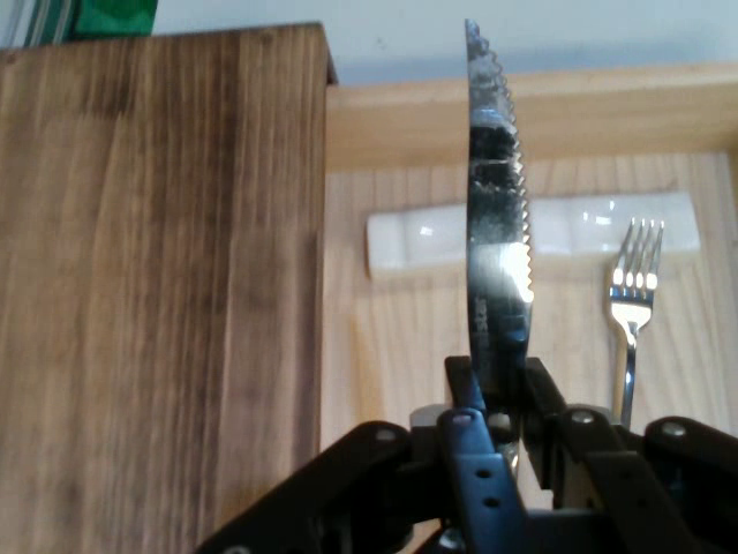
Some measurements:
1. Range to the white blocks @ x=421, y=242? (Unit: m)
Approx. 0.467 m
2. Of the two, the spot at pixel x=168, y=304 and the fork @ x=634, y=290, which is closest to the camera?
The spot at pixel x=168, y=304
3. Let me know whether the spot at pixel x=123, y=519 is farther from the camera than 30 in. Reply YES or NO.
NO
